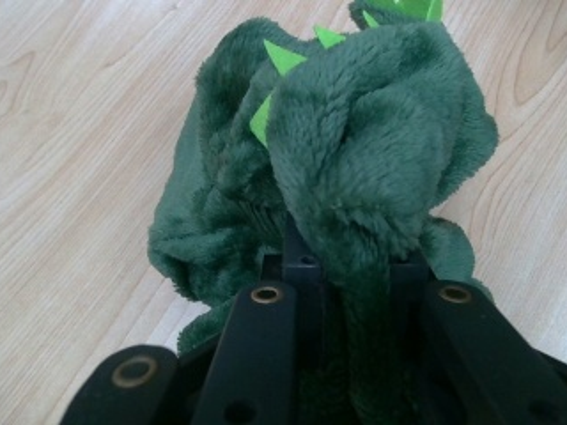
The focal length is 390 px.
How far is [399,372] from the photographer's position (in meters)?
0.079

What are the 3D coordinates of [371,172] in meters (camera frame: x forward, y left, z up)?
(0.076, -0.017, 0.008)

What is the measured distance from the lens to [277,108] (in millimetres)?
78

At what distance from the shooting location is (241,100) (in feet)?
0.330

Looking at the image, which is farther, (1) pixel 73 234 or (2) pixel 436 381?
(1) pixel 73 234

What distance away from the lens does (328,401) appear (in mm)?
85

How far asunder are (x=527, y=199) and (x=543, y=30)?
0.337 ft

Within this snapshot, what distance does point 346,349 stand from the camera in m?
0.083

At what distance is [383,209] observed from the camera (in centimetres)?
7.6

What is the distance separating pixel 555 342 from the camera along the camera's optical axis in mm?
179

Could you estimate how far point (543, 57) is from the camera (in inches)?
8.31

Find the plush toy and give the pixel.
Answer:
[349,160]

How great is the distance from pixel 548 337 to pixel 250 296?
178 millimetres

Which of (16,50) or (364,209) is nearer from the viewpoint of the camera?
(364,209)

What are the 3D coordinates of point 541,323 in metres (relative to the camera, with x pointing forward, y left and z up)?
(0.182, -0.126, -0.054)

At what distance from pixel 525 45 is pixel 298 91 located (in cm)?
20.8

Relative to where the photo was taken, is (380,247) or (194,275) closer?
(380,247)
